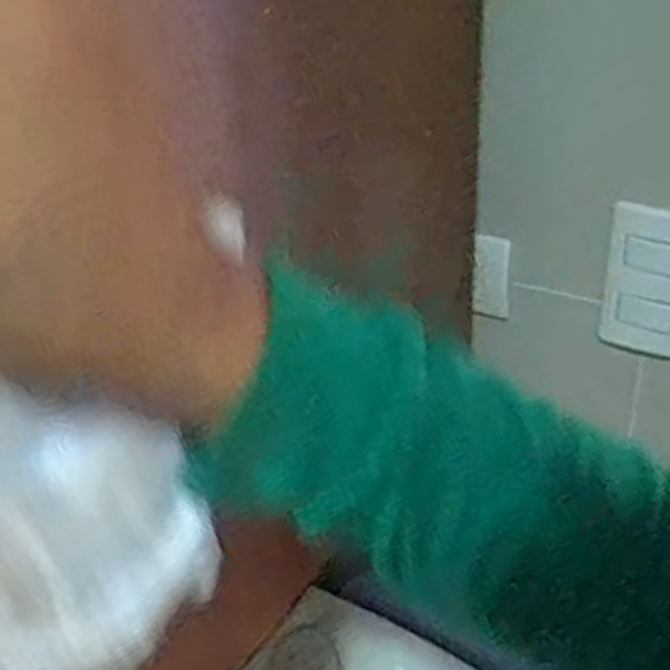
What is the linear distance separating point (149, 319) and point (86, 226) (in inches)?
1.08

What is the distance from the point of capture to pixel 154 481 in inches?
11.25

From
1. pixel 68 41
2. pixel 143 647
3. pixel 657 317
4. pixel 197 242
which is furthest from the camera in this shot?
pixel 657 317

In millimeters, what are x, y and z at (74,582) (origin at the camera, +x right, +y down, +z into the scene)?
(-72, 69, 263)

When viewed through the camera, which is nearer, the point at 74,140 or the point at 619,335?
the point at 74,140

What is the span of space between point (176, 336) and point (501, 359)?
58.0cm

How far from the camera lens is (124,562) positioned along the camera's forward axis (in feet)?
0.902

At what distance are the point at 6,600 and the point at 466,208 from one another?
558mm

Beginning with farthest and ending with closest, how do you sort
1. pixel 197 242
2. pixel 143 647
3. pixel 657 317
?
pixel 657 317 → pixel 143 647 → pixel 197 242

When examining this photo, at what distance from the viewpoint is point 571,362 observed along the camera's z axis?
75.5 cm

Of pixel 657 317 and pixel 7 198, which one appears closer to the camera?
pixel 7 198

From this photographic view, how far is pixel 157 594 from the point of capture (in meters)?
0.275

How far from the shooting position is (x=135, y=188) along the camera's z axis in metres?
0.223

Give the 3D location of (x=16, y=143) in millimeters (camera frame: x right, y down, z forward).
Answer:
(-65, -39, 203)

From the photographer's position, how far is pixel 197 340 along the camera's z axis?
0.783 ft

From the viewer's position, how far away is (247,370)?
247 millimetres

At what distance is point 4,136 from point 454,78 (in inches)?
21.33

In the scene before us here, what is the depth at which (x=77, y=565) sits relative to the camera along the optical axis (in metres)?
0.266

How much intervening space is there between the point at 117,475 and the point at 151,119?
0.111 meters

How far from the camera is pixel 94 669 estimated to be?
257 mm

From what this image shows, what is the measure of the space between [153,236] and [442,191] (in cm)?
54.4

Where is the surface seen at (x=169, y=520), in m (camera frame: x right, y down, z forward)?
(-0.050, 0.056, 0.285)

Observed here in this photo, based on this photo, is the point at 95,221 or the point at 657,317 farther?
the point at 657,317
